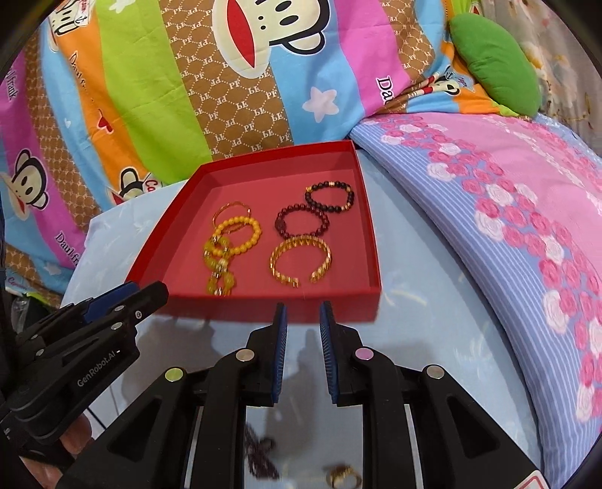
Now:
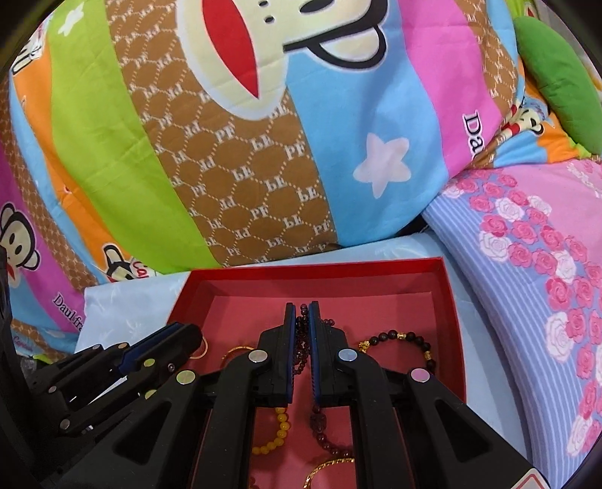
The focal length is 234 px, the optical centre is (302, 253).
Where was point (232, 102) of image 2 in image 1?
[240, 69]
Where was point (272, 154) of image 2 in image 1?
[259, 96]
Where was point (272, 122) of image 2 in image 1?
[260, 80]
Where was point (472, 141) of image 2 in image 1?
[384, 93]
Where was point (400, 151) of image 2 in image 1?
[331, 97]
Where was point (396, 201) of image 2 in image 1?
[330, 125]
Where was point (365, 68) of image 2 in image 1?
[311, 53]
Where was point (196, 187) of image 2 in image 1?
[211, 114]
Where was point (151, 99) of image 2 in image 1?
[191, 63]
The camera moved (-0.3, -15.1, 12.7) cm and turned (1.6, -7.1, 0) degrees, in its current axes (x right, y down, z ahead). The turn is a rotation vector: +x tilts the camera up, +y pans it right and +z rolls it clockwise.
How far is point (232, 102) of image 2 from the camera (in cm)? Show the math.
Same point in image 1: (240, 69)
Lens distortion: too large to triangulate
Depth by eye: about 15.5 cm
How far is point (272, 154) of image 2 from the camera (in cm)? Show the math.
Same point in image 1: (259, 96)
Lens distortion: too large to triangulate
Depth by eye: about 18.2 cm
